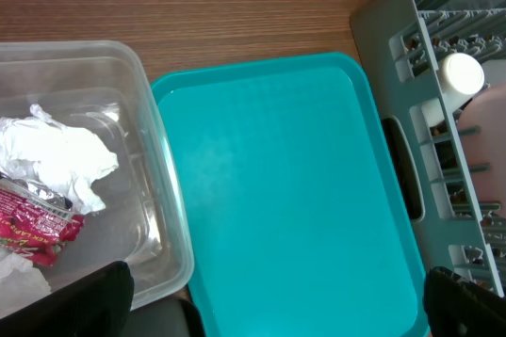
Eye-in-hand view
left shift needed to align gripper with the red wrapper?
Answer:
yes
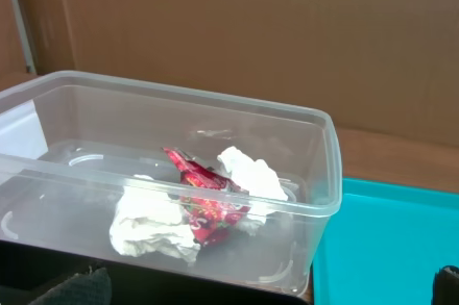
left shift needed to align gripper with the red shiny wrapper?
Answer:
yes
